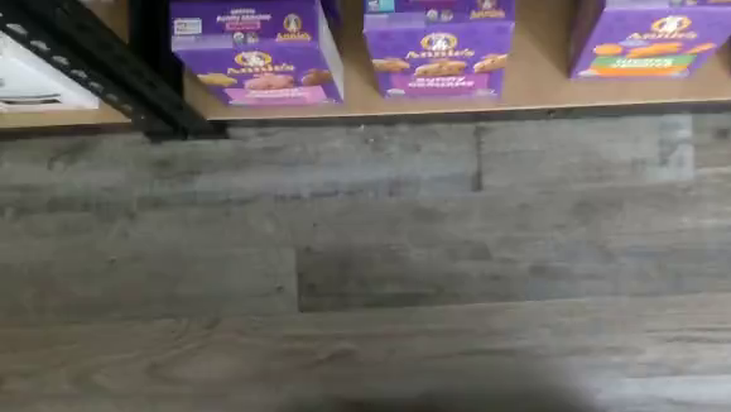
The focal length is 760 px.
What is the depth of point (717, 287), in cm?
94.2
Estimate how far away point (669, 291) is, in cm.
94.4
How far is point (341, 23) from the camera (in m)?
0.906
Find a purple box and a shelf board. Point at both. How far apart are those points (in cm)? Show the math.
Purple box: pixel (433, 47), depth ≈ 74.3 cm
Shelf board: pixel (537, 85), depth ≈ 89.6 cm
Gap across the image ≈ 12.5 cm
Depth gap = 89.6 - 74.3 = 15.3 cm
Total distance = √(gap across the image² + depth gap²) = √(12.5² + 15.3²) = 19.8 cm
